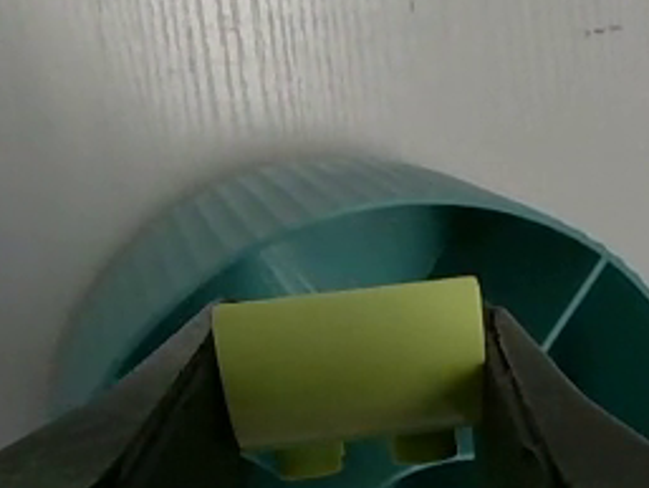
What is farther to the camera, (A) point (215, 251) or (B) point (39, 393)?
(B) point (39, 393)

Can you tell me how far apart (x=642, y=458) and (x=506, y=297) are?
0.429 ft

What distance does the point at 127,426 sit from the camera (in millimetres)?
98

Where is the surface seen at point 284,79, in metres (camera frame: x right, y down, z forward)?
(-0.011, -0.046, 0.276)

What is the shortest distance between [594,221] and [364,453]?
0.16m

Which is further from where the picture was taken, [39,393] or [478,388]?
[39,393]

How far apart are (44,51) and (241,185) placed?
0.06 m

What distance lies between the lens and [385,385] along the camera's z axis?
12.2 cm

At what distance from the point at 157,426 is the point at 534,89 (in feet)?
0.72

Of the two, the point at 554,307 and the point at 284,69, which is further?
the point at 284,69

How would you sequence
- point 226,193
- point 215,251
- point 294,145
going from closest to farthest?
point 215,251
point 226,193
point 294,145

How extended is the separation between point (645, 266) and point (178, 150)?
155mm

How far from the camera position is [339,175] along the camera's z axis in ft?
0.82

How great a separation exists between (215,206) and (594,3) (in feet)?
0.44

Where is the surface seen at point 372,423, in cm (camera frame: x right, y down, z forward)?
(0.6, 2.2, 12.3)

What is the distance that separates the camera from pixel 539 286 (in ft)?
0.69

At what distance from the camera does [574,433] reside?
0.09 meters

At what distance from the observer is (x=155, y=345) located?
0.630 ft

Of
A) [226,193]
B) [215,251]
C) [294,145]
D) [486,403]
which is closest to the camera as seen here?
[486,403]

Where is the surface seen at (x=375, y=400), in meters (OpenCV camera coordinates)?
(0.006, 0.019, 0.122)

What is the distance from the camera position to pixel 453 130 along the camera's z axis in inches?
11.46

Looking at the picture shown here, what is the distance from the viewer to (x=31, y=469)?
0.09 meters

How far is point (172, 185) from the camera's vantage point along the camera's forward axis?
0.28 m
